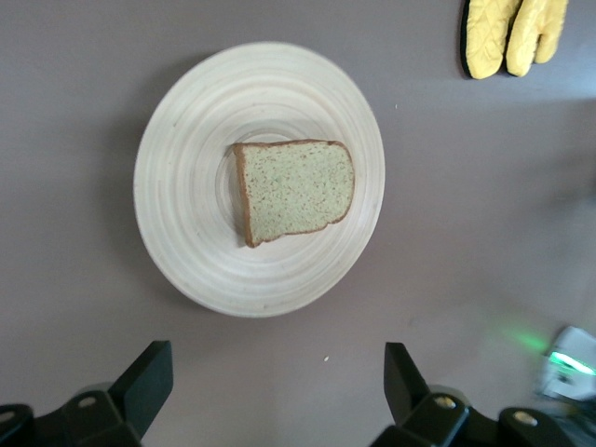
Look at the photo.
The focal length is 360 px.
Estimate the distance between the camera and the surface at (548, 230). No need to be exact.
34 inches

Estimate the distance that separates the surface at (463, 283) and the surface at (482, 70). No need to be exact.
15 inches

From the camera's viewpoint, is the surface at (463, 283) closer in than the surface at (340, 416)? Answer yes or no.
no

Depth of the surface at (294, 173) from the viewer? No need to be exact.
16 inches

